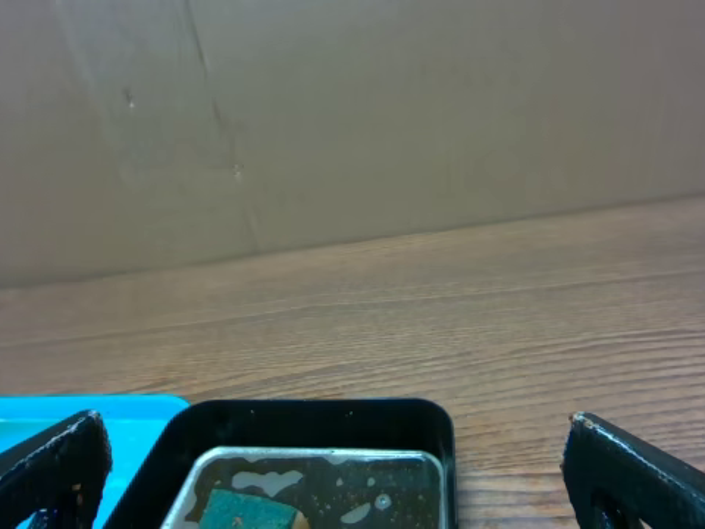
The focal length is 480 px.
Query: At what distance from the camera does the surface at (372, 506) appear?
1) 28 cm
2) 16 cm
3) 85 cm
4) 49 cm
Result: 1
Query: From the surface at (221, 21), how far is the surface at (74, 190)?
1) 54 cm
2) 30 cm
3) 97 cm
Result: 2
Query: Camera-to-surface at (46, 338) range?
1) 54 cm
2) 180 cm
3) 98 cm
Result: 1
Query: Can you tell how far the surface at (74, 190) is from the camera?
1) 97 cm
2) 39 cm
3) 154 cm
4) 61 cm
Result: 4
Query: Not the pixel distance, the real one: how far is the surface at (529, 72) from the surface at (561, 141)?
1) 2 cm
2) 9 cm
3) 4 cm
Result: 2
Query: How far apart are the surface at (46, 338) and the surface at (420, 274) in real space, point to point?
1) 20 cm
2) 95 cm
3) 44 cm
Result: 3
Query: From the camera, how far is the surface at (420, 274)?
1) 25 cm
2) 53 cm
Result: 2
